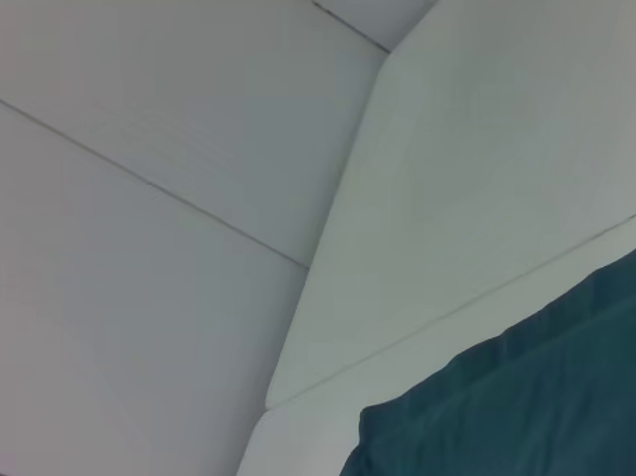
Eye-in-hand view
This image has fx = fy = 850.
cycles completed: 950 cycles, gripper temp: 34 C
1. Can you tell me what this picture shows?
A tilted view of plain pale panelled surfaces with thin seams, with a dark teal piece of fabric in the lower right.
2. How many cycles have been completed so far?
950 cycles
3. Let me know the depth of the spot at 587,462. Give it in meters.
Estimated at 0.434 m.
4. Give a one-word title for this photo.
Corner
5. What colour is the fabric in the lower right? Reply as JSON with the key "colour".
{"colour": "dark teal"}
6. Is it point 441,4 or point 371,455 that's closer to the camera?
Closer: point 371,455
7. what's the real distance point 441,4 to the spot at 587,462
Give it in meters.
About 0.869 m, straight-line.
